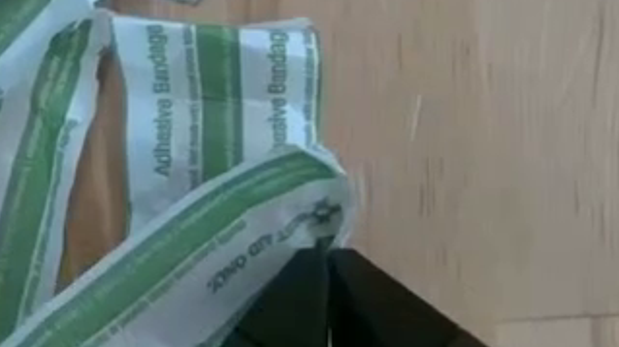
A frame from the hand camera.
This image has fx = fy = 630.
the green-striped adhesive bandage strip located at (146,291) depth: 10.6cm.
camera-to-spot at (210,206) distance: 10.6cm.
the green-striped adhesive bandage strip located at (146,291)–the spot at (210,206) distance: 1.8cm.
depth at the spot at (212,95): 10.8cm.
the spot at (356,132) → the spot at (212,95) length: 2.6cm.
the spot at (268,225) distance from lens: 10.7cm.
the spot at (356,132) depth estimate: 11.1cm.
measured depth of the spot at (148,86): 10.8cm.
